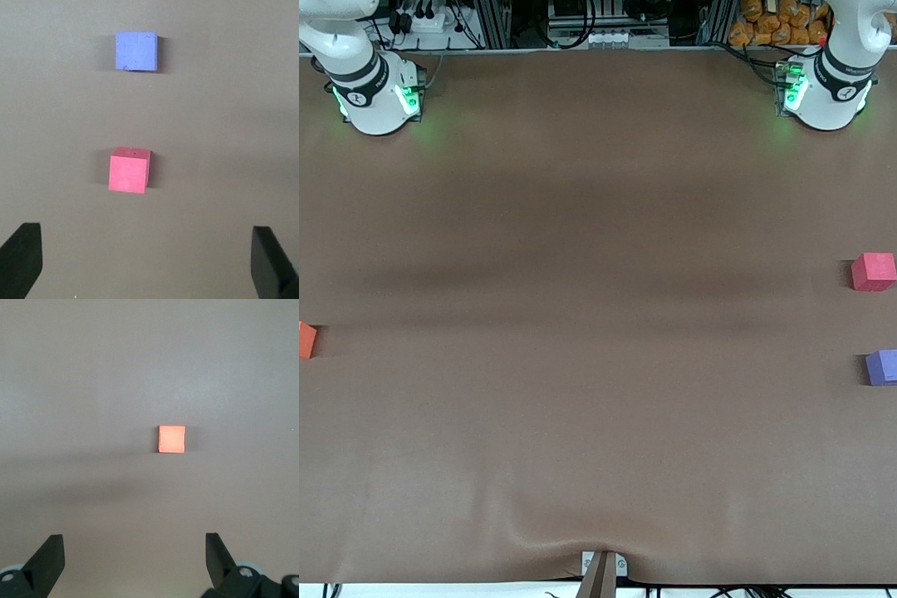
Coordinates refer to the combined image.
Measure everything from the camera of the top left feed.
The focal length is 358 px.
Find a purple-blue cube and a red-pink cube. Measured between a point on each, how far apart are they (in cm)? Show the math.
Purple-blue cube: at (138, 51), depth ≈ 55.8 cm
Red-pink cube: at (128, 169), depth ≈ 58.5 cm
Offset in the image plane ≈ 19.1 cm
Depth offset = 58.5 - 55.8 = 2.7 cm
Straight-line distance = √(offset in the image plane² + depth offset²) = √(19.1² + 2.7²) = 19.3 cm
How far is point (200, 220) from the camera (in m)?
0.651
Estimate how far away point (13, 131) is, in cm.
64.3
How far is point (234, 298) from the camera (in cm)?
66.9
